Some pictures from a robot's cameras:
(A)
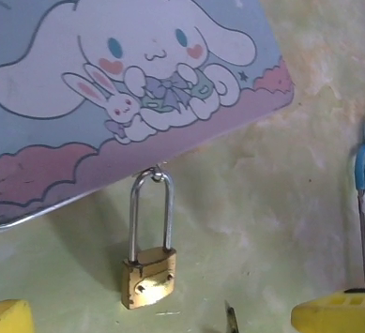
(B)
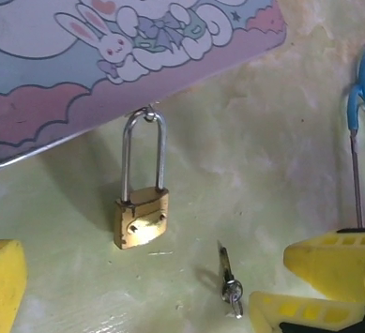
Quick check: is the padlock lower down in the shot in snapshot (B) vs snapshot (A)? no
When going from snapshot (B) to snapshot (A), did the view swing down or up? up
